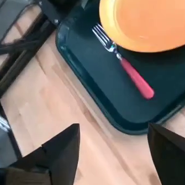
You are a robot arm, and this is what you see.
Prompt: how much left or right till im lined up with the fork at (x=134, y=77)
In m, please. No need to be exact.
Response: 0.06 meters right, more or less.

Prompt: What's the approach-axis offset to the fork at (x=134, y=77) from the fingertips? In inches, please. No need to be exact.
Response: Around 9 inches to go.

